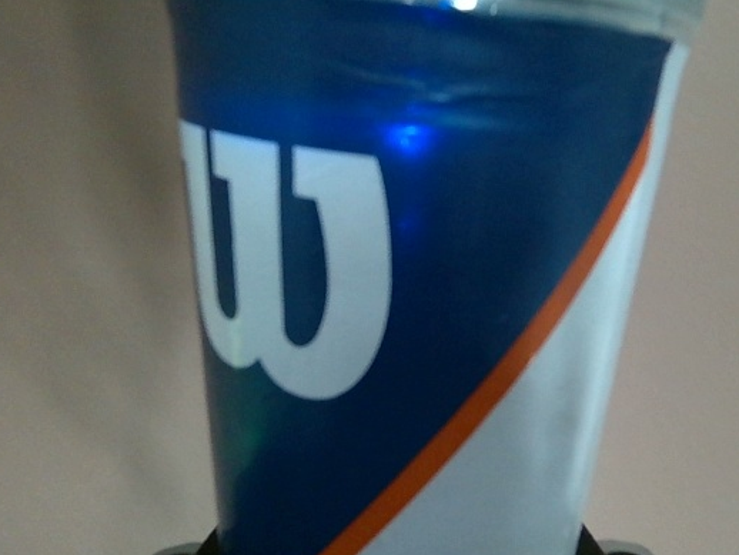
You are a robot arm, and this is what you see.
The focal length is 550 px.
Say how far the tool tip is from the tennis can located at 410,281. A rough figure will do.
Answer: Roughly 0.11m.
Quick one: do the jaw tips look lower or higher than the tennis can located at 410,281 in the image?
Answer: Lower.
